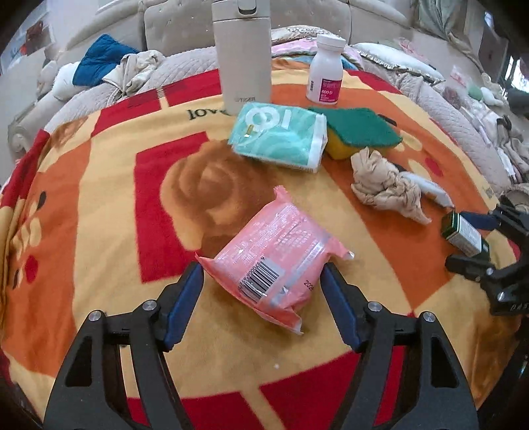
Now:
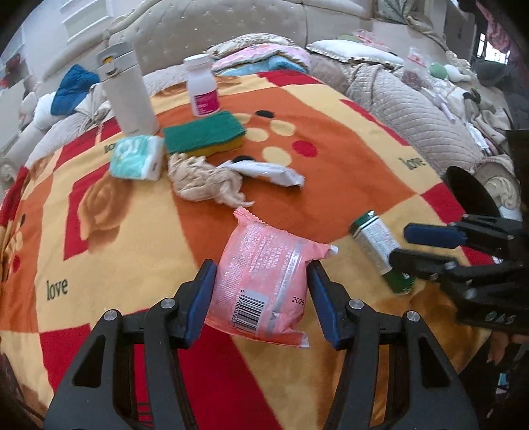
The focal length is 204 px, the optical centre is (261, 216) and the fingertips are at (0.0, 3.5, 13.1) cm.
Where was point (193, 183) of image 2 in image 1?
[392, 191]
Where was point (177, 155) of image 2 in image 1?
[368, 151]
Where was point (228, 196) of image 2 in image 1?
[421, 213]
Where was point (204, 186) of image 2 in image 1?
[404, 198]
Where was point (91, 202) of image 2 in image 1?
[190, 185]
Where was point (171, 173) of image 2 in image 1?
[365, 173]
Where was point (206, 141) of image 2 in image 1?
[376, 140]
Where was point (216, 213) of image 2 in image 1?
[401, 227]
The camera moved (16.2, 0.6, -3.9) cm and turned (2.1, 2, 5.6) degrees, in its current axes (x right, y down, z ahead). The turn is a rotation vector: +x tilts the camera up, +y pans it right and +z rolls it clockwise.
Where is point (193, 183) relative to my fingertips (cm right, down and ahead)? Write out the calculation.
In image 1: (392, 191)
Lens distortion: too large to triangulate
Depth by eye: about 18.2 cm
Right of the camera: about -6.4 cm
Down from the camera: about -3.0 cm
From the fingertips = (right, down, depth) - fingertips = (-6.4, -3.0, 18.2) - (0.0, 3.5, 13.1) = (-6.4, -6.5, 5.1) cm
Would the fingertips close on that exact spot? no
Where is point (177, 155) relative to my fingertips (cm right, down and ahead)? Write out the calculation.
In image 1: (368, 151)
Lens distortion: too large to triangulate
Depth by eye: about 18.9 cm
Right of the camera: about -8.6 cm
Down from the camera: about -6.2 cm
From the fingertips = (right, down, depth) - fingertips = (-8.6, -6.2, 18.9) - (0.0, 3.5, 13.1) = (-8.6, -9.7, 5.8) cm
Would the fingertips close on that exact spot? no
